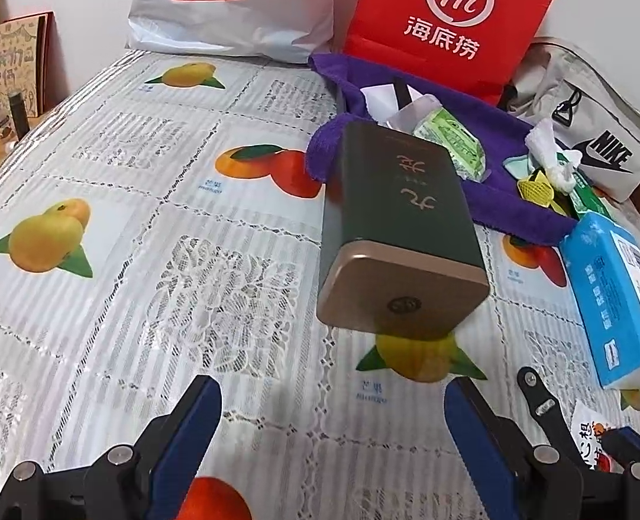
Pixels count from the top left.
Q1. Is the point at (453, 279) nearer to the point the photo was taken from than the point at (293, 109)?
A1. Yes.

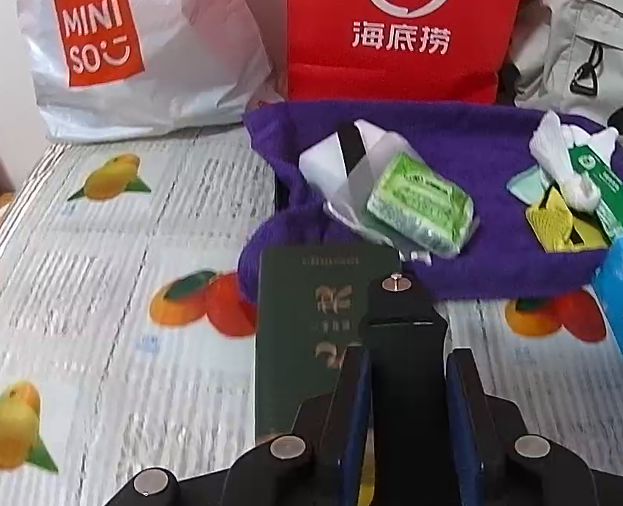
Q2. Is the point at (498, 12) nearer to the point the photo was taken from than the point at (409, 367)?
A2. No.

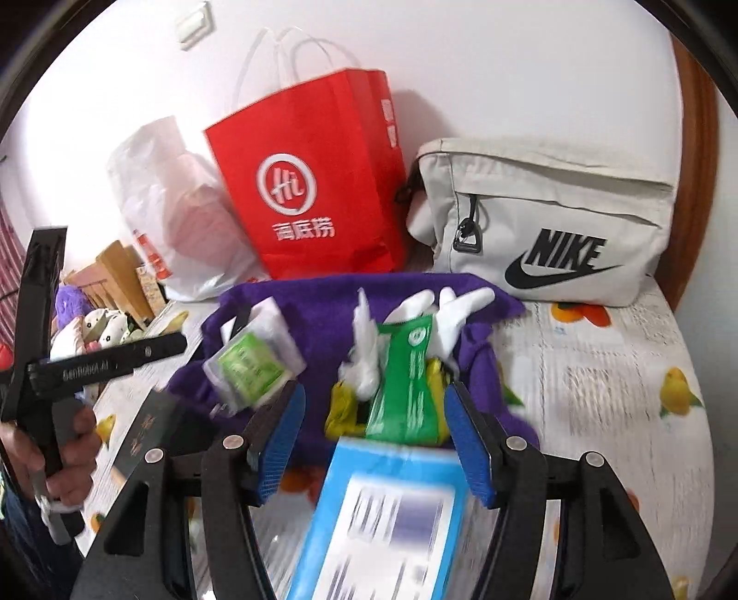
Q3. Is the point at (281, 426) nearer to the point the photo was taken from than the point at (318, 291)?
A3. Yes.

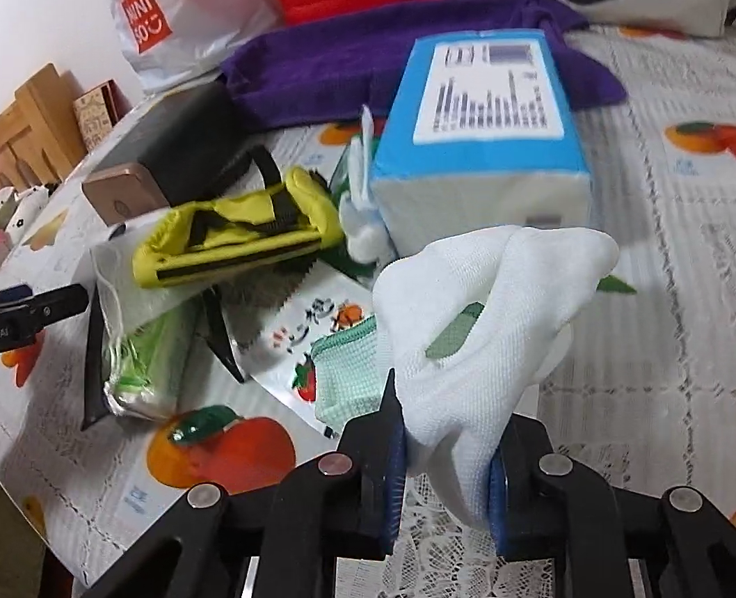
Q4. Is the point at (326, 259) nearer to the point the photo was taken from than the point at (481, 355)?
A4. No.

